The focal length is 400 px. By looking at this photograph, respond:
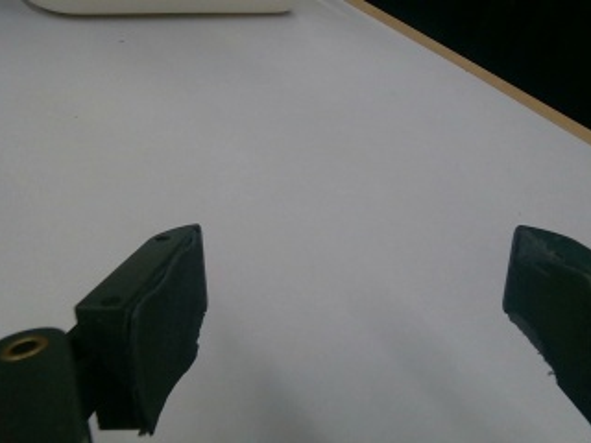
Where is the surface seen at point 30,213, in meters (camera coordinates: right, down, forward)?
(-0.110, -0.003, 0.174)

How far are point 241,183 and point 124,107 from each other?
89 mm

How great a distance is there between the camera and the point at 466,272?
7.82 inches

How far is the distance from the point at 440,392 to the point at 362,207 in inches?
3.99

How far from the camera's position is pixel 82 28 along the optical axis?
0.298 metres

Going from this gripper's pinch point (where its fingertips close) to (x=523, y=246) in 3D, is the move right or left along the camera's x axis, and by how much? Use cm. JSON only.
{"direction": "right", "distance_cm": 3.5}

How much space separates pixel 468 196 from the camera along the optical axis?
246mm

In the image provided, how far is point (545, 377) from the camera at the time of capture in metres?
0.164

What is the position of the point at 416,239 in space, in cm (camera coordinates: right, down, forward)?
(6.4, 0.9, 20.9)

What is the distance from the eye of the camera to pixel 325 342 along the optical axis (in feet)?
0.514

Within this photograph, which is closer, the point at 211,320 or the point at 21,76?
the point at 211,320

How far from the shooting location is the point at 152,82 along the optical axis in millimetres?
265

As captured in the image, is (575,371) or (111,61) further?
(111,61)

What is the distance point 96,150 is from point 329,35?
0.267m

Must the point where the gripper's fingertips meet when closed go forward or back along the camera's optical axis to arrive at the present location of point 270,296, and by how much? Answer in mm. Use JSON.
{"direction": "forward", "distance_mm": 55}

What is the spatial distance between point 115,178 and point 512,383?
7.87 inches

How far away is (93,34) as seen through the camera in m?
0.295

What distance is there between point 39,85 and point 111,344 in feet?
0.764

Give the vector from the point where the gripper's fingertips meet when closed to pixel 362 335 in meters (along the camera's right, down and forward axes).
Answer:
(0.012, 0.040, 0.050)

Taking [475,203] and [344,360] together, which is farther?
[475,203]

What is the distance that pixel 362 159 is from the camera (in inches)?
9.86

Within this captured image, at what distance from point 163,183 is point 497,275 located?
0.176m

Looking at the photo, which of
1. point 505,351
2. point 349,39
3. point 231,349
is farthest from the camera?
point 349,39

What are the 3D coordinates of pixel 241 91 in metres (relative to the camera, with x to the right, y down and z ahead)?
(-0.037, -0.090, 0.280)

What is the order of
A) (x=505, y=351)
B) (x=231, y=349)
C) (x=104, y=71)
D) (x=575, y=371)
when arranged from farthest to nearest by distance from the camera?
1. (x=104, y=71)
2. (x=505, y=351)
3. (x=231, y=349)
4. (x=575, y=371)

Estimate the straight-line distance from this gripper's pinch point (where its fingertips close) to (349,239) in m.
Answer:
0.089

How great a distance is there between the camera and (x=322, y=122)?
10.73 inches
